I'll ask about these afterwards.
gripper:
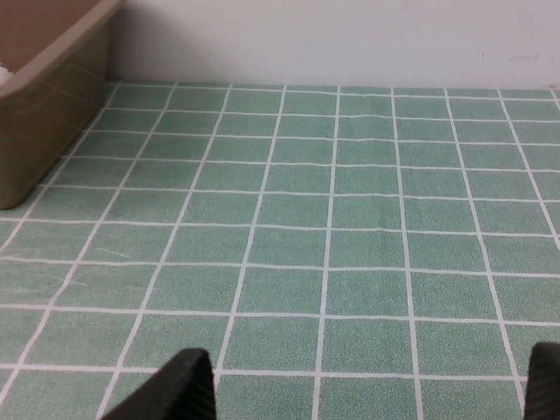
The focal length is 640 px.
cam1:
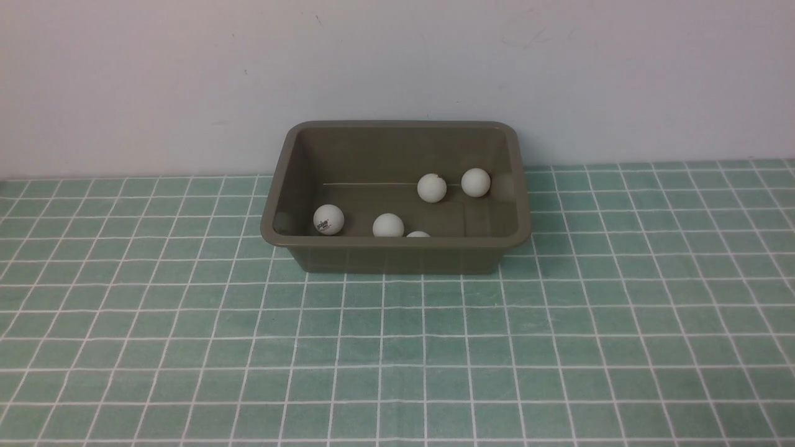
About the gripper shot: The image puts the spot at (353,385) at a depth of 300 millimeters.
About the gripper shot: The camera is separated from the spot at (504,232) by 392 millimeters.
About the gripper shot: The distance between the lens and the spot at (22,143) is 415 millimeters.
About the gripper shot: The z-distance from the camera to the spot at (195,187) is 448 millimeters.
